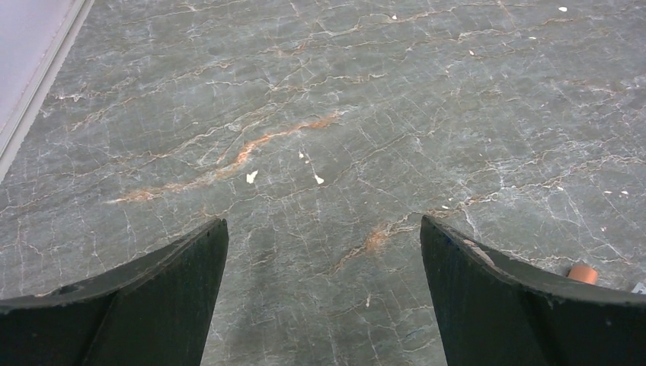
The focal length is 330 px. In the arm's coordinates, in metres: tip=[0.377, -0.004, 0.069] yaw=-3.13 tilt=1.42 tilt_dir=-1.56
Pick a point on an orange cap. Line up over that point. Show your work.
Orange cap: at (580, 268)
Spot straight below the gripper: (330, 264)
Gap right in the picture ≈ 0.143 m
Gap up in the picture ≈ -0.009 m
Picture right, in the arm's axes = (cos(yaw), sin(yaw)) = (cos(-3.13), sin(-3.13)) = (-1.000, -0.012)
Picture up, in the arm's axes = (-sin(yaw), cos(yaw)) = (0.012, -1.000)
Move = gap right × picture right + gap up × picture up = 0.143 × (-1.000, -0.012) + (-0.009) × (0.012, -1.000) = (-0.143, 0.007) m
Target = tip + move = (0.377, -0.004) + (-0.143, 0.007) = (0.234, 0.003) m
Distance to move = √((-0.143)² + 0.007²) = 0.143 m
Lined up before moving (within 0.02 m)? 0.143 ≥ 0.02, so no
